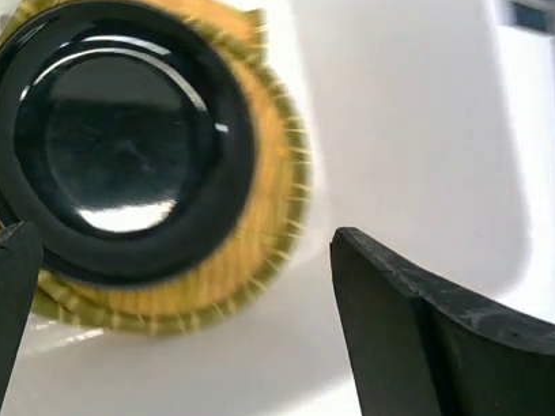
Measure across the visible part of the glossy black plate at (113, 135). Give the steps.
Physical size ≈ 14.8 cm
Edges: (7, 39), (218, 244)
Size in pixels = √((218 - 7)² + (244 - 39)²) = 294 px
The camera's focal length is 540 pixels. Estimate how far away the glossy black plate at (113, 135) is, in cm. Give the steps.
Depth = focal length × physical size / size in pixels = 540 × 14.8 / 294 = 27.2 cm
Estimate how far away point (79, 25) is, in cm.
27.0
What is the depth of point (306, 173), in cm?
32.2
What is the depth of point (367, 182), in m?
0.373
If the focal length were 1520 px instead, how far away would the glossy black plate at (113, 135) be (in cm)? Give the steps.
Depth = focal length × physical size / size in pixels = 1520 × 14.8 / 294 = 76.5 cm
